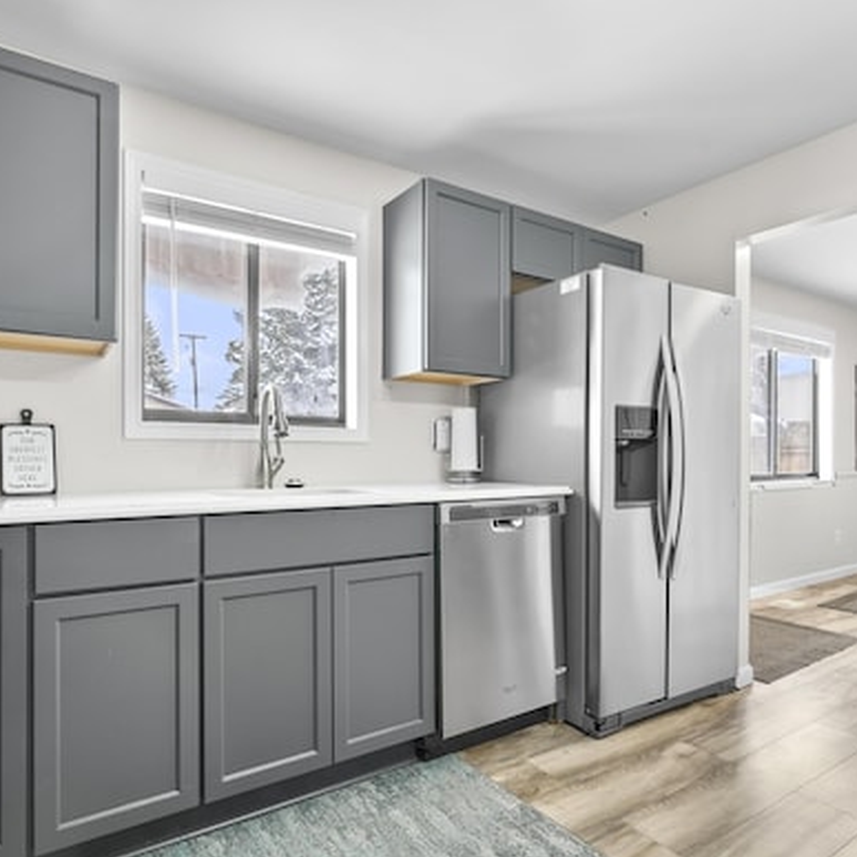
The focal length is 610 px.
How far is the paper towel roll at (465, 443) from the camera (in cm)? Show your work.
Opposite edges: (463, 407), (463, 480)
Physical span ≈ 36.1 cm
Apparent span = 480 - 407 = 73 px
Depth = focal length · physical span / apparent span = 610 · 36.1 / 73 = 301.7 cm
